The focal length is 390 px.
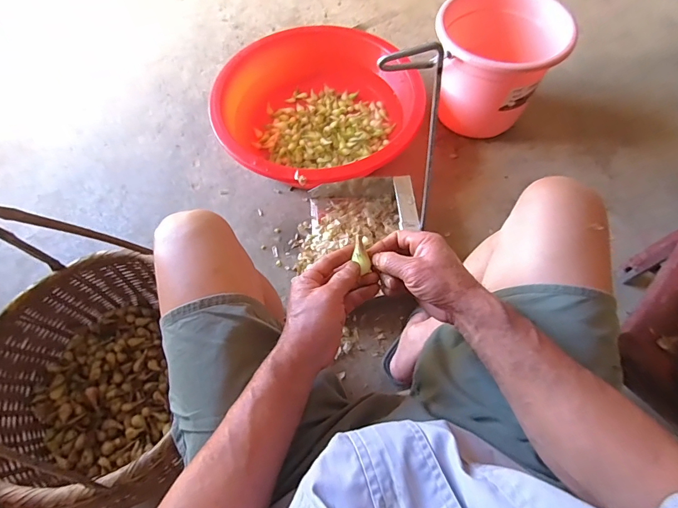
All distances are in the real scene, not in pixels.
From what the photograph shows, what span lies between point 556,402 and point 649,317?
0.407m

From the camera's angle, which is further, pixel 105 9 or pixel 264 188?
pixel 105 9

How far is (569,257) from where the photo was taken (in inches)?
17.74

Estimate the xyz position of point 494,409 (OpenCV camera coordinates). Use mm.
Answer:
(158, 157, 414)

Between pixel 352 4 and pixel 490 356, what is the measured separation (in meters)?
1.417

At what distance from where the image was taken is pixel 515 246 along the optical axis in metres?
0.487

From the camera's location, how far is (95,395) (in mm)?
765

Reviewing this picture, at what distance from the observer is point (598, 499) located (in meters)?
0.336

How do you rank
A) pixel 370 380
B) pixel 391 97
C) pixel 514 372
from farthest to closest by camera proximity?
1. pixel 391 97
2. pixel 370 380
3. pixel 514 372

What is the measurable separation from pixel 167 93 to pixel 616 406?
51.77 inches

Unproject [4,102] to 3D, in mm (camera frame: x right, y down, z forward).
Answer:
(-1059, -482, 1193)

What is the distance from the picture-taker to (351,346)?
0.889m

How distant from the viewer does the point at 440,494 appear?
0.889ft

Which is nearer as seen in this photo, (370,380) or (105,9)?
(370,380)

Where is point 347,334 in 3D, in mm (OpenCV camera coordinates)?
(18, 177, 896)

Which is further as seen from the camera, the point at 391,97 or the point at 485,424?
the point at 391,97

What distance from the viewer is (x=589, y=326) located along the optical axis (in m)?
0.423

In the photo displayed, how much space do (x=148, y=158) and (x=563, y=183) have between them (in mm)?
1042

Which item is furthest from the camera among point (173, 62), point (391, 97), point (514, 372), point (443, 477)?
point (173, 62)

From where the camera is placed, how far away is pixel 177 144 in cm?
112.0

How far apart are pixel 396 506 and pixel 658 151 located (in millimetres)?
1305

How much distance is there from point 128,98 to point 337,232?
81.4 cm

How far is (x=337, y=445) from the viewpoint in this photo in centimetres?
30.0
